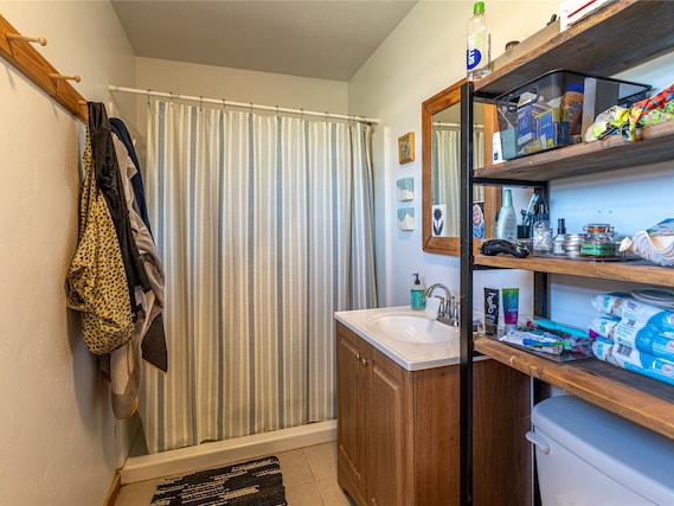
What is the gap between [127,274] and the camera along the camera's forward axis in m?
1.38

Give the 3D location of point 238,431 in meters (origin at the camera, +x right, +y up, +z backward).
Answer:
(-0.59, -1.08, -2.20)

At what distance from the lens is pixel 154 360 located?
5.47 ft

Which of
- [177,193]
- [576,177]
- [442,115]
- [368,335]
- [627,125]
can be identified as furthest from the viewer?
[177,193]

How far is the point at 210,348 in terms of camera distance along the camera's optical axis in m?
2.13

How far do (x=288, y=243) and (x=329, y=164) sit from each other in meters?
0.57

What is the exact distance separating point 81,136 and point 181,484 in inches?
67.8

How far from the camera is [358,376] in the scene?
1490 mm

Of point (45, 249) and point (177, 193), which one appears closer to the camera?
point (45, 249)

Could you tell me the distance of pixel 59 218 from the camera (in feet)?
4.06

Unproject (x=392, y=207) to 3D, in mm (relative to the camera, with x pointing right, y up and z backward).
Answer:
(364, 292, -2320)

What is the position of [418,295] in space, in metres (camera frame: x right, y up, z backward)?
(0.43, -0.22, -1.85)

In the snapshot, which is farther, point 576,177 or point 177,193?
point 177,193

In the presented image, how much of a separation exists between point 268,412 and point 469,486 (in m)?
1.50

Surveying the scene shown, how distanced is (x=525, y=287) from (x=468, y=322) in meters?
0.40

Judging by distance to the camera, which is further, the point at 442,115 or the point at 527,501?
the point at 442,115

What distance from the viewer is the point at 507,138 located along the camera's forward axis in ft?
3.26

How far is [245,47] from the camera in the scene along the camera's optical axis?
7.56 ft

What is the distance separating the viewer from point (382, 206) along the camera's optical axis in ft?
7.96

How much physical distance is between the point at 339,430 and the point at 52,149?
5.32ft

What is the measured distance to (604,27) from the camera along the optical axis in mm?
716

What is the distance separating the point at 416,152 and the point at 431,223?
1.40 ft

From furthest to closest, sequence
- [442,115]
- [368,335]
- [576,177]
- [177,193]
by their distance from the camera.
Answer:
1. [177,193]
2. [442,115]
3. [368,335]
4. [576,177]
